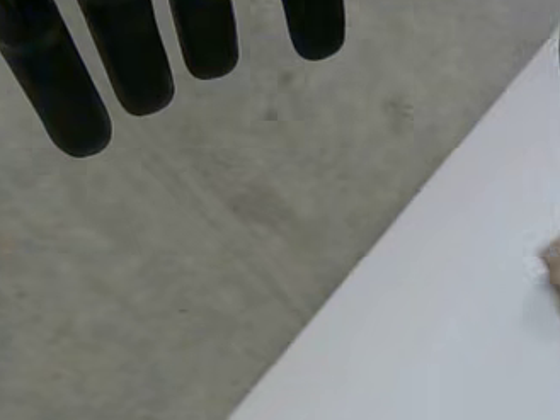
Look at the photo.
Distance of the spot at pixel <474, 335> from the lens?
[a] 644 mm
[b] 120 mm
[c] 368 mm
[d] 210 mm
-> c
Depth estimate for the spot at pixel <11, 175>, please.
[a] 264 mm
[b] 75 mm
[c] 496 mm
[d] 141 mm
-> c
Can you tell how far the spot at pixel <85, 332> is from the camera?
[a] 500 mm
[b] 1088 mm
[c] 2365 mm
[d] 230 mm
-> a
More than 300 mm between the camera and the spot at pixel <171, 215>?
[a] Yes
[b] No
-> a
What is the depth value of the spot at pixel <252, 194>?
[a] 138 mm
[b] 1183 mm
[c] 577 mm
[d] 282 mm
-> c
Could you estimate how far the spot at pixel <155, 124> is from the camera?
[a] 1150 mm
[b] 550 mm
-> b
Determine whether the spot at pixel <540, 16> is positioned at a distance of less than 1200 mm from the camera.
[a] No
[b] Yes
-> b
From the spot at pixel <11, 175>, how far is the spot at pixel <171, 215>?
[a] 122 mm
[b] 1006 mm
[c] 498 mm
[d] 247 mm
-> a
